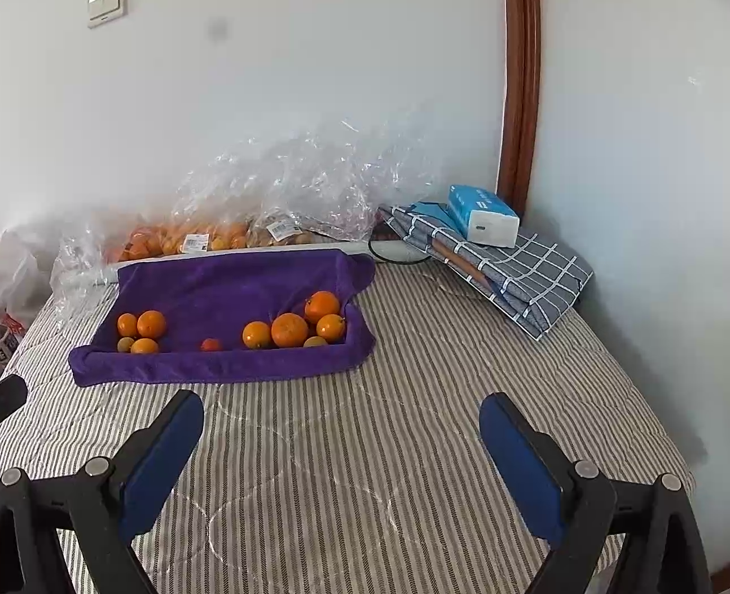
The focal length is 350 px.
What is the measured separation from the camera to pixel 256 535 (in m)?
0.222

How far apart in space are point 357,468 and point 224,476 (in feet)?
0.395

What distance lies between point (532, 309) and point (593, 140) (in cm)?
33.9

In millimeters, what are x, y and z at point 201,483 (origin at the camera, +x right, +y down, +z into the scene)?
(-143, 167, 253)

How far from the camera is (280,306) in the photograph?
0.442 meters

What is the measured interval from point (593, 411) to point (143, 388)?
0.519 m

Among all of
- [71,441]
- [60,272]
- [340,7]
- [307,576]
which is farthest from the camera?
[340,7]

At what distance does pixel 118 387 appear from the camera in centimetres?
32.8

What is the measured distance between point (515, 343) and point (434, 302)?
0.126m

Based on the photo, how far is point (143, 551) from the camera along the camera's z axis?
0.614 ft

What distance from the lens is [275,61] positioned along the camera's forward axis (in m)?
0.496

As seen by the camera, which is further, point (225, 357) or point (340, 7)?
point (340, 7)

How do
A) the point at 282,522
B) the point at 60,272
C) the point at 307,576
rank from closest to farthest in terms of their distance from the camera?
the point at 307,576
the point at 282,522
the point at 60,272

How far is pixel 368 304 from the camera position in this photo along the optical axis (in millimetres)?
470

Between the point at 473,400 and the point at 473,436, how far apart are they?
4.8cm

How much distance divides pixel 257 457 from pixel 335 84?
1.949 ft

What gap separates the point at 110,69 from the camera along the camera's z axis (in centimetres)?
41.1

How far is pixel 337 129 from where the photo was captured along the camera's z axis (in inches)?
18.95

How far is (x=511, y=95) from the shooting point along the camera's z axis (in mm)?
586

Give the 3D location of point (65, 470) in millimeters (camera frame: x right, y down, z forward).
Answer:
(-308, 184, 225)

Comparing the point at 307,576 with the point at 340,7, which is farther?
the point at 340,7

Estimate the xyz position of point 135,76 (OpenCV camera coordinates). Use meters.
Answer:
(-0.413, -0.410, 0.438)

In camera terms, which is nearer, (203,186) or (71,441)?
(71,441)
